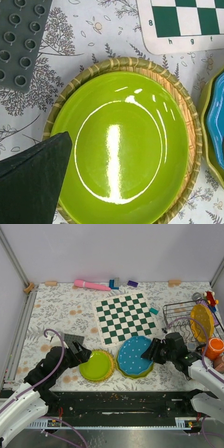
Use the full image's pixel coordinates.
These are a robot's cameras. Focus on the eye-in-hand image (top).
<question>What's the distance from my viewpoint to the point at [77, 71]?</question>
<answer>around 0.257 m</answer>
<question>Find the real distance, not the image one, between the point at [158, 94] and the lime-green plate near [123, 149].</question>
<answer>around 0.067 m</answer>
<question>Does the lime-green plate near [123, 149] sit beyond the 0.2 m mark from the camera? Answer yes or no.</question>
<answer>yes</answer>
